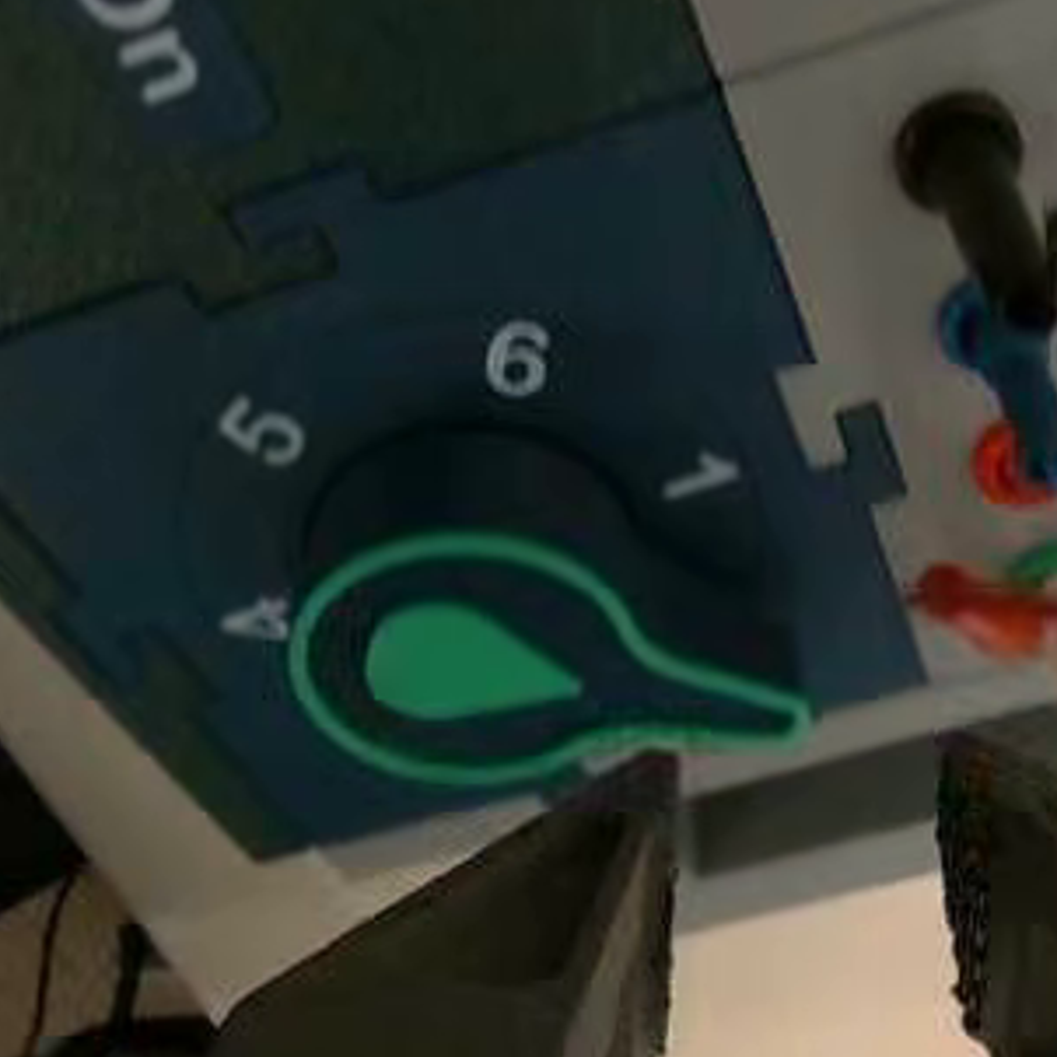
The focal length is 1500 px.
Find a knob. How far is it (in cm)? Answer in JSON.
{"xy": [516, 645], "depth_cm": 18.1}
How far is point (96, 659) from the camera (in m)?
0.207
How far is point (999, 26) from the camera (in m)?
0.155
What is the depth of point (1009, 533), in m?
0.205
